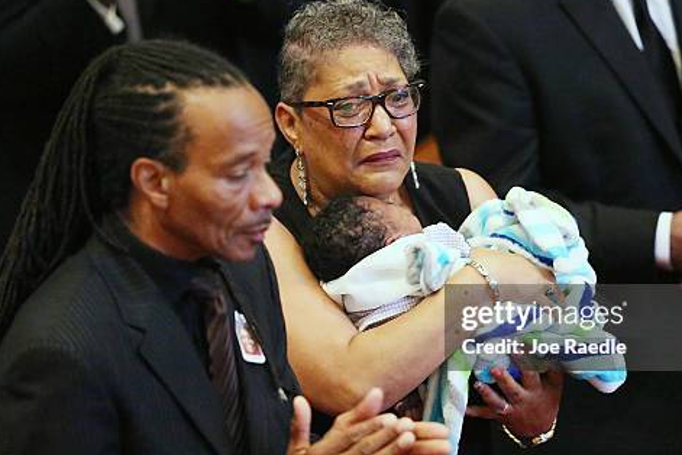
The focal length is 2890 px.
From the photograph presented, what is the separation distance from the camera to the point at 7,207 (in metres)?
6.54

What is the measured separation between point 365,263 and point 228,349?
48 cm

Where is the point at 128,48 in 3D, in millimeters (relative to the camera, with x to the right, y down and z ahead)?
(-289, -243, 3936)

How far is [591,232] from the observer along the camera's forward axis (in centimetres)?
575

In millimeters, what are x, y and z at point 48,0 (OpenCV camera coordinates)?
(-630, -488, 6232)

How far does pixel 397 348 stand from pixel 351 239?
224 millimetres

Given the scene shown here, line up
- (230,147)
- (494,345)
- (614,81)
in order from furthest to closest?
(614,81)
(494,345)
(230,147)

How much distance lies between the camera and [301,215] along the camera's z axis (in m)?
4.75

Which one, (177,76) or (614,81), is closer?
(177,76)

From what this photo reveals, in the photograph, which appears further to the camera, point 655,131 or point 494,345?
point 655,131

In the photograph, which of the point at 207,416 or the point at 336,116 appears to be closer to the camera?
the point at 207,416

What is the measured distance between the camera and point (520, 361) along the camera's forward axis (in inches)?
181

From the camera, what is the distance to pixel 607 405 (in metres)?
5.41

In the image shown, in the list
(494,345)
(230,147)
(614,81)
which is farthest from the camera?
(614,81)

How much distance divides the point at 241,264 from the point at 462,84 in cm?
181

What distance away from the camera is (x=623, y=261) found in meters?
5.80

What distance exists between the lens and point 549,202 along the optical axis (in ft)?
15.7

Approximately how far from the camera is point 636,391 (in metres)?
5.55

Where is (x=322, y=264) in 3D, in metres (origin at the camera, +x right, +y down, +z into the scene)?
(-0.03, 0.06, 4.56)

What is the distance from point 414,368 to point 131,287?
2.10 feet

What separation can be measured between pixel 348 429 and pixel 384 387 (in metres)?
0.55

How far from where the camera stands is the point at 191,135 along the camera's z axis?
372 centimetres

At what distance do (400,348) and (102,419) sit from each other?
77 centimetres
